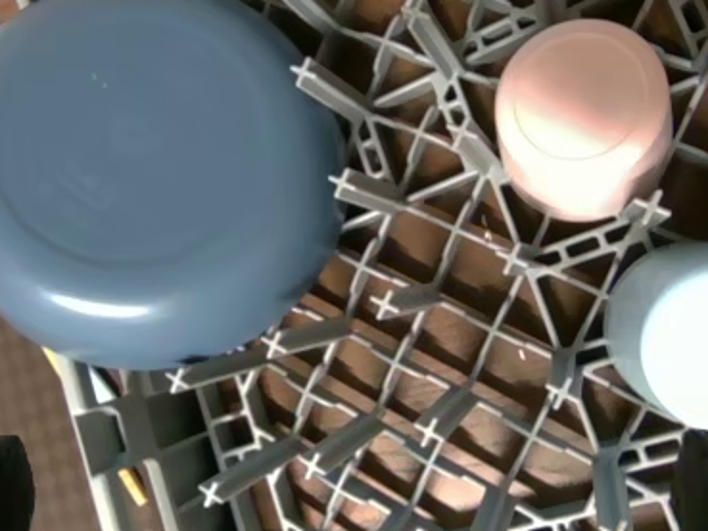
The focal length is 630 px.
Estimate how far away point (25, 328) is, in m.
0.282
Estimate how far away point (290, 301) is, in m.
0.304
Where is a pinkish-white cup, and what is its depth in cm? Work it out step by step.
Position in the image: (582, 104)
Endpoints: (497, 129), (670, 110)
Size in pixels = √((670 − 497)² + (129 − 110)²) = 174 px
Physical size ≈ 5.7 cm
Distance from the camera = focal length × physical size / size in pixels = 630 × 5.7 / 174 = 20.6 cm
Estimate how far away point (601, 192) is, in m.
0.234
